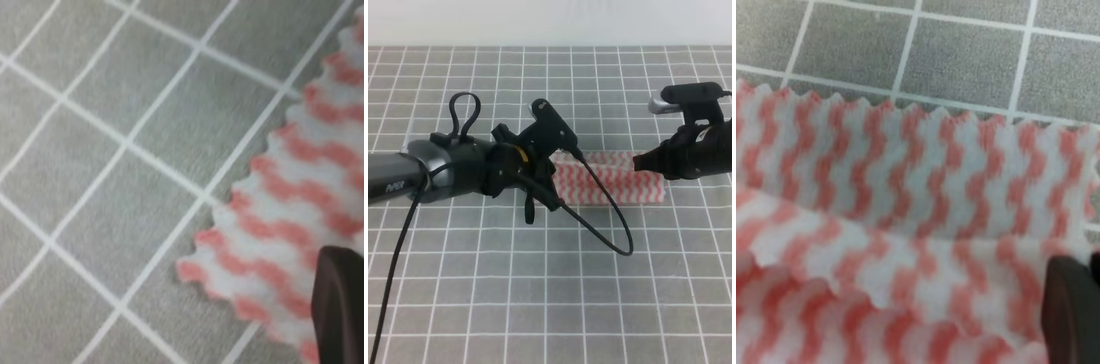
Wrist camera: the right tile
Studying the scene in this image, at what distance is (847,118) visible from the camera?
170mm

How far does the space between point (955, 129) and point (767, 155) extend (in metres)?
0.069

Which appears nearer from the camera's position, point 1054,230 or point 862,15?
point 1054,230

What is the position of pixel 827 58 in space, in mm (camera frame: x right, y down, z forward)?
(-37, -50, 190)

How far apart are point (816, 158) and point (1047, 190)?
8.1 centimetres

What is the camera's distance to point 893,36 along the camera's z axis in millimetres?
192

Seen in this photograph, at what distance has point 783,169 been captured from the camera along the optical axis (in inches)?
6.54

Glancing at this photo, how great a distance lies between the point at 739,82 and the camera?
0.182m

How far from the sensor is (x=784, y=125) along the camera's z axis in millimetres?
170

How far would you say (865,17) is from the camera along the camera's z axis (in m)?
0.196

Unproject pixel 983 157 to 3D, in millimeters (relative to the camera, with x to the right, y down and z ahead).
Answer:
(23, -8, 161)

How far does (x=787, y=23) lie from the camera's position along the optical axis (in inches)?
7.78

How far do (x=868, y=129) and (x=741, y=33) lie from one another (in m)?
0.078

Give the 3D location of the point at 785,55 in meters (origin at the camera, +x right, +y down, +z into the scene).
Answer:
(-0.055, -0.053, 0.193)

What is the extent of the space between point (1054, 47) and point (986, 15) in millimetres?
31

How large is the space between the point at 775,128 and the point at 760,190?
0.078 feet

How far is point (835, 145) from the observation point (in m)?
0.167

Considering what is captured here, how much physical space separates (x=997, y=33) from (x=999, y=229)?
8.3cm

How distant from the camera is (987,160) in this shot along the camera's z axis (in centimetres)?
16.0
